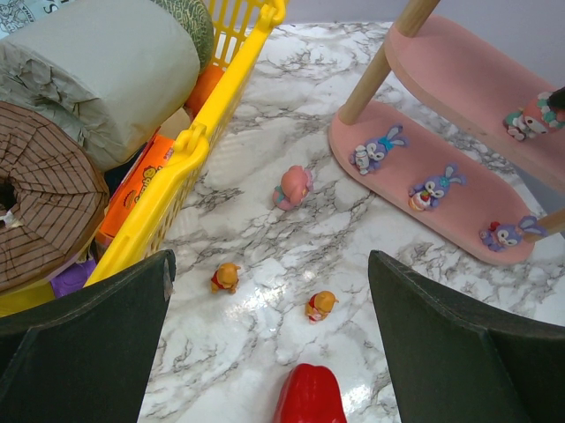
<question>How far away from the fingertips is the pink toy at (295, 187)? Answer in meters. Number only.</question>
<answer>0.308</answer>
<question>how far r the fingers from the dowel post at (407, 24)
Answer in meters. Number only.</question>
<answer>0.393</answer>
